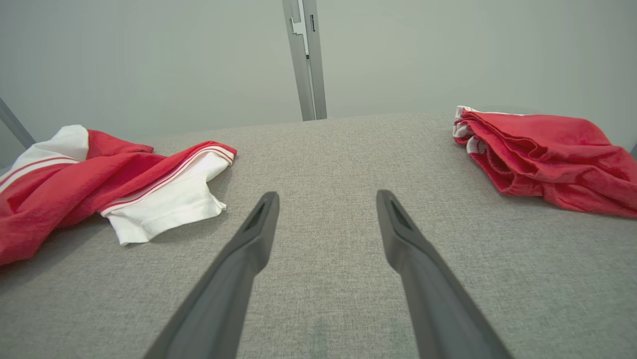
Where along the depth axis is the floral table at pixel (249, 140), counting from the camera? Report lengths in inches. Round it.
Floral table not found.

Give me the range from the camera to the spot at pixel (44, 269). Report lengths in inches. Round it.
Approx. 8 in.

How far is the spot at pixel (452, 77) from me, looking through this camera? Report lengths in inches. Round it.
Approx. 25 in.

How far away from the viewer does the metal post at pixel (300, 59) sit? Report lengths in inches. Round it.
Approx. 25 in.

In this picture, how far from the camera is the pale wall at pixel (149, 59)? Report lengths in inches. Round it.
Approx. 26 in.

